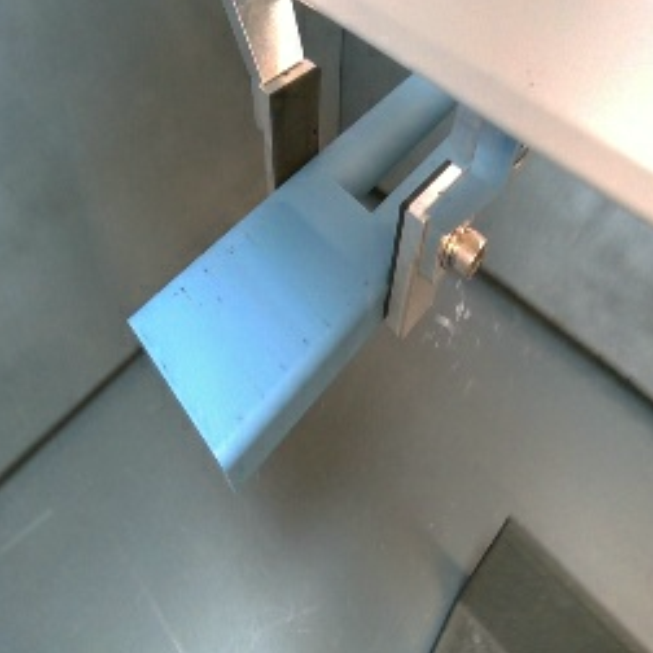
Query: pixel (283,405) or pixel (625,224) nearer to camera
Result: pixel (283,405)
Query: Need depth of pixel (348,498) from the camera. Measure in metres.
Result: 0.222 metres
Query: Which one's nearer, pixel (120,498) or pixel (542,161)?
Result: pixel (120,498)
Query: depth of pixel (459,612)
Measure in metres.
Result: 0.192 metres
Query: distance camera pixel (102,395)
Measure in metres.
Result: 0.245 metres
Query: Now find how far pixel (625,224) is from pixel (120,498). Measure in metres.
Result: 0.319 metres
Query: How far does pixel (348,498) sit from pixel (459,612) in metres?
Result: 0.067 metres
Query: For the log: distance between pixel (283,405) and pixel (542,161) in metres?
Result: 0.237 metres
